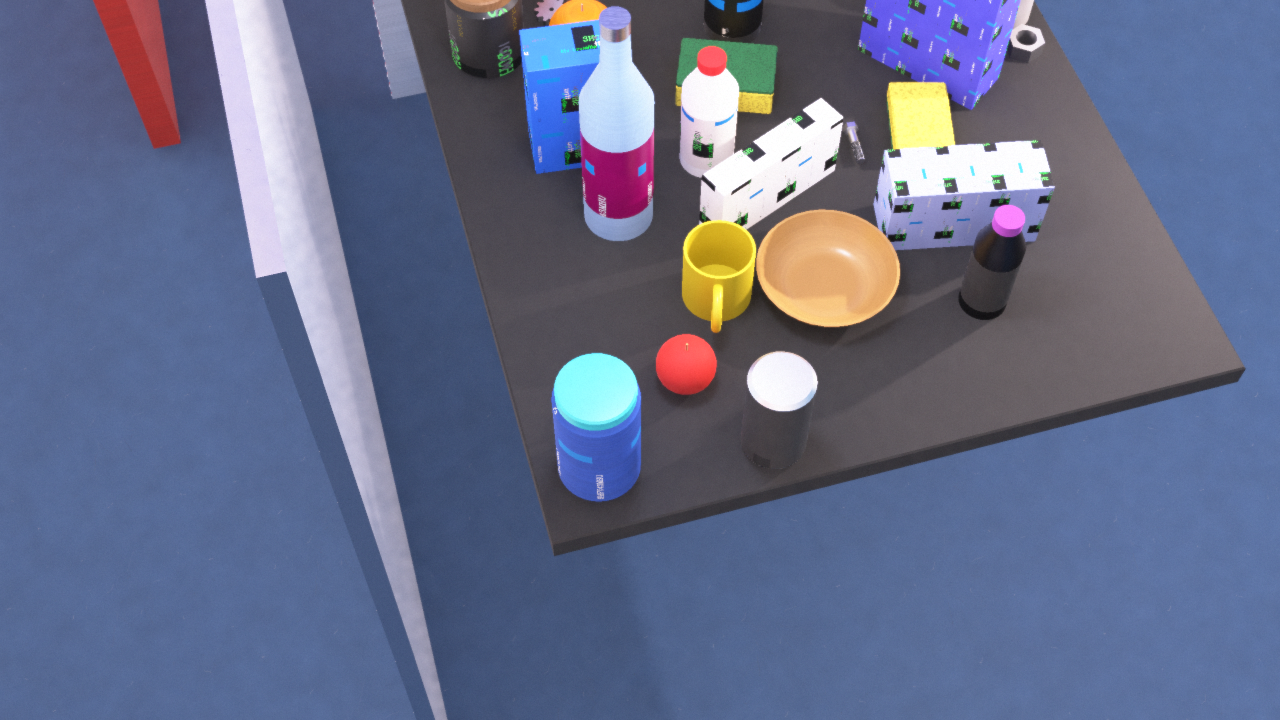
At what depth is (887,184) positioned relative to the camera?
1.643 m

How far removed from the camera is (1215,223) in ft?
8.930

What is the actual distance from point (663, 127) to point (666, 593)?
839 mm

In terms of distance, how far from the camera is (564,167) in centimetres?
174.7

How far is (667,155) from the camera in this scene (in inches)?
69.39

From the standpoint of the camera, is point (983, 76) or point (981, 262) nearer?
point (981, 262)

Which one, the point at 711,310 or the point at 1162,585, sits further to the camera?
the point at 1162,585

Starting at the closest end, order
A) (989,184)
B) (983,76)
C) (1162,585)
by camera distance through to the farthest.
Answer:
(989,184) → (983,76) → (1162,585)

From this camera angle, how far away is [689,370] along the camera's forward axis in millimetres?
1551

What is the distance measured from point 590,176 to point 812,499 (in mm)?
965

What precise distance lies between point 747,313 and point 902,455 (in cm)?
22.6

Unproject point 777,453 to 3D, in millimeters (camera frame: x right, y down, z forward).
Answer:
(134, 91, 1517)

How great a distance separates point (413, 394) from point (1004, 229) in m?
1.257

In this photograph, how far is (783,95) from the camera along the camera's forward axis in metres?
1.810

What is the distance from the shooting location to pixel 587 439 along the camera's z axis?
4.657 ft

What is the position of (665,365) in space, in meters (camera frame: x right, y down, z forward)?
(0.026, 0.006, 1.559)

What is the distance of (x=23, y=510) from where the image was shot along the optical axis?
242.5cm
